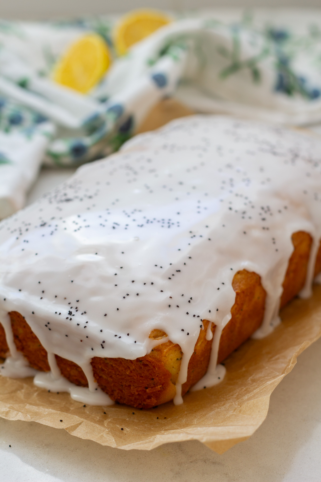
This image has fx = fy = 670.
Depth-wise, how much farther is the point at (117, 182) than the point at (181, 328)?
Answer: 2.8 inches.
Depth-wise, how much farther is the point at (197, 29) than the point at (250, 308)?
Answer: 8.8 inches.
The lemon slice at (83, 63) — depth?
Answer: 24.7 inches.
